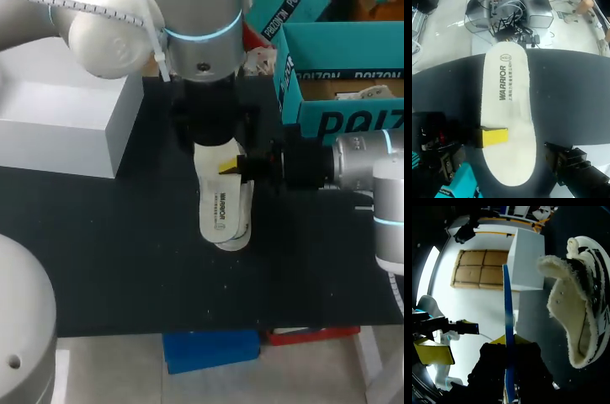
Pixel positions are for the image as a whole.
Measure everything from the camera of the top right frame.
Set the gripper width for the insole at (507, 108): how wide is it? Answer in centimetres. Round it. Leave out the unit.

7

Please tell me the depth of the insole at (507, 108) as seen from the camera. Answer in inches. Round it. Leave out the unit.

6

